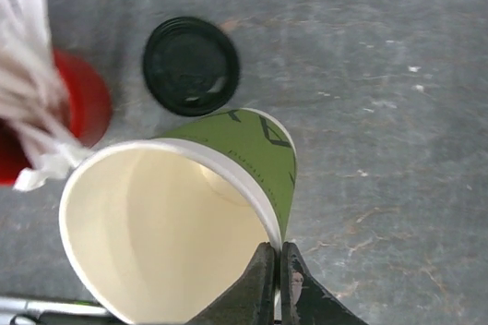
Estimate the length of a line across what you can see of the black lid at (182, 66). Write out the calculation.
Actual span ≈ 9.4 cm
Edge pixels: (142, 66), (239, 66)
Apparent span = 239 - 142 = 97 px
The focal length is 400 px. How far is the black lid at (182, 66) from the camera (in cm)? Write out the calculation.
Distance from the camera = focal length * actual span / apparent span = 400 * 9.4 / 97 = 38.8 cm
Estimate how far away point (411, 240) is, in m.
0.55
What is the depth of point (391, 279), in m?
0.55
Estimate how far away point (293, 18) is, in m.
0.44
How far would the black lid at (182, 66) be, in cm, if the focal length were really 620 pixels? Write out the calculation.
Distance from the camera = focal length * actual span / apparent span = 620 * 9.4 / 97 = 60.1 cm
